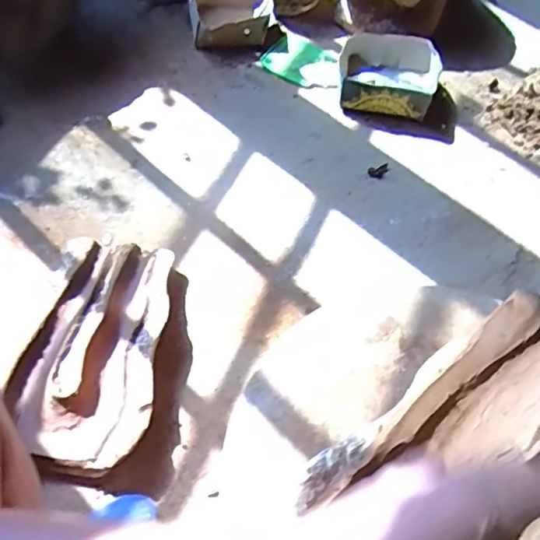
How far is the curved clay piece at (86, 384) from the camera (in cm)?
84.4
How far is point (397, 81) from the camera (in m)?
1.178
